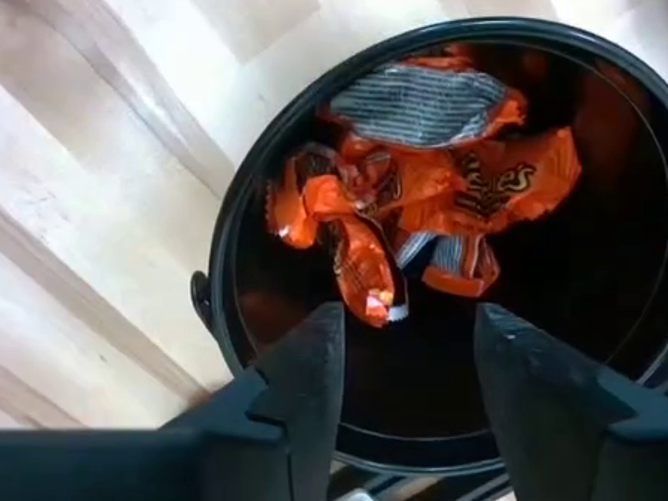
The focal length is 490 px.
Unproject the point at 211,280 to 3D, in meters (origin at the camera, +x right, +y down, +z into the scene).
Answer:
(-0.032, 0.008, 0.132)

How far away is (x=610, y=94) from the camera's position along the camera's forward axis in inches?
5.33

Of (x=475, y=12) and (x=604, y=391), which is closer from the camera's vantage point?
(x=604, y=391)

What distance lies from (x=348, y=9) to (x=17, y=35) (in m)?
0.14

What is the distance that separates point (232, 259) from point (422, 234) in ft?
0.35

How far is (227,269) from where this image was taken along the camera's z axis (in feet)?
0.44

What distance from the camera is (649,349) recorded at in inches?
6.06

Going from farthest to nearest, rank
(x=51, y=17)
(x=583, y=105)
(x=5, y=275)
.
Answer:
(x=5, y=275) > (x=51, y=17) > (x=583, y=105)

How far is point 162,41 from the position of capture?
0.701 ft

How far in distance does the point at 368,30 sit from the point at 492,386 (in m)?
0.17

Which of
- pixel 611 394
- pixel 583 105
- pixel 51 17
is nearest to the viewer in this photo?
pixel 611 394

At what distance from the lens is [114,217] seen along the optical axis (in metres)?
0.24

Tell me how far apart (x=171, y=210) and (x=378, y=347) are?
12.1 cm

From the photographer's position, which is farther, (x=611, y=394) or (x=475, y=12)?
(x=475, y=12)

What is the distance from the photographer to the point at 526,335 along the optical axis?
8.6 centimetres

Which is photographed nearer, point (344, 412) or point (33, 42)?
point (344, 412)

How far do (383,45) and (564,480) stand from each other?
0.307ft

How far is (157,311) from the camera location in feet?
0.88

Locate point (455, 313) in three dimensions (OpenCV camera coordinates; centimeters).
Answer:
(6.0, 3.1, 23.8)

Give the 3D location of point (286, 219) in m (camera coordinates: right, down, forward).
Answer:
(-0.014, -0.009, 0.148)

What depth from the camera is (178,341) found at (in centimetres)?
27.6

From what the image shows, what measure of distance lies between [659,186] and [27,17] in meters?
0.25

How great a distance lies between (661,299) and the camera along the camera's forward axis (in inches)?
5.99
